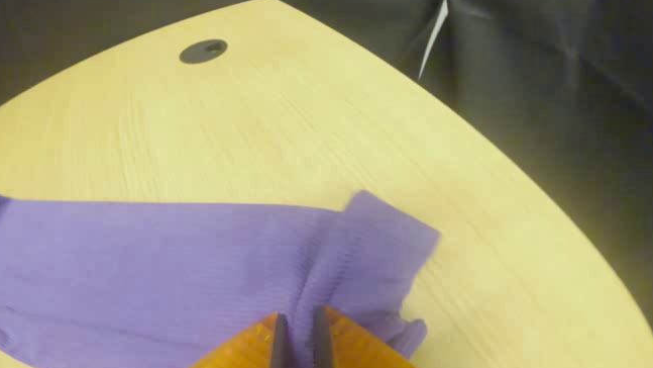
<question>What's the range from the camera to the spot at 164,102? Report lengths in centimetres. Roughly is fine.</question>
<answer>25 centimetres</answer>
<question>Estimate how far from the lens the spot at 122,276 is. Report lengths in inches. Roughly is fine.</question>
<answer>5 inches</answer>
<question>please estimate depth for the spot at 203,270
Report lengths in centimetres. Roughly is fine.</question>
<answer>14 centimetres</answer>
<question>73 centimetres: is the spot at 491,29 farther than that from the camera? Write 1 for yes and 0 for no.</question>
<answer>0</answer>
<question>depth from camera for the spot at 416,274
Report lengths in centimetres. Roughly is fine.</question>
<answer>15 centimetres</answer>
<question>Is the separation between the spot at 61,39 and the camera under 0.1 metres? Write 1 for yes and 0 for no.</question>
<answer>0</answer>
